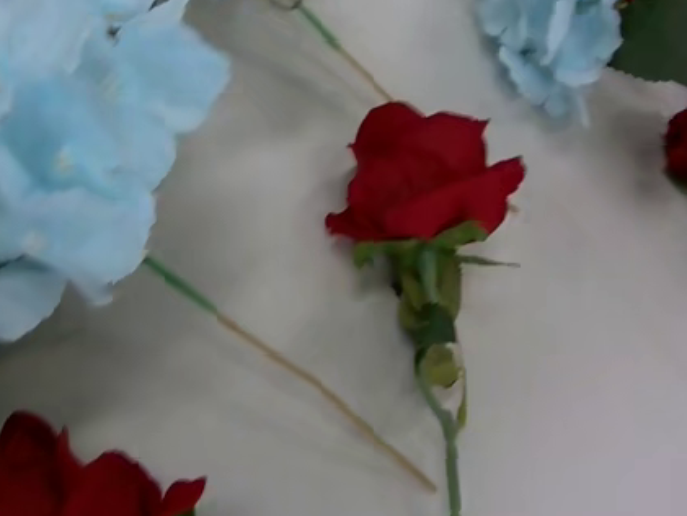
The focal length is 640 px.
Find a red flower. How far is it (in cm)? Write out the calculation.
Position in the image: (405, 172)
Opposite edges: (357, 167), (506, 198)
Span in pixels = sqrt((506 - 357)**2 + (198 - 167)**2) = 152 px
Real span ~ 6.8 cm
Distance = focal length * real span / span in pixels = 640 * 6.8 / 152 = 28.6 cm
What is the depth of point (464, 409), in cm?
31.7
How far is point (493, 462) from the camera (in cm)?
31.6
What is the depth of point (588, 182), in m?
0.418
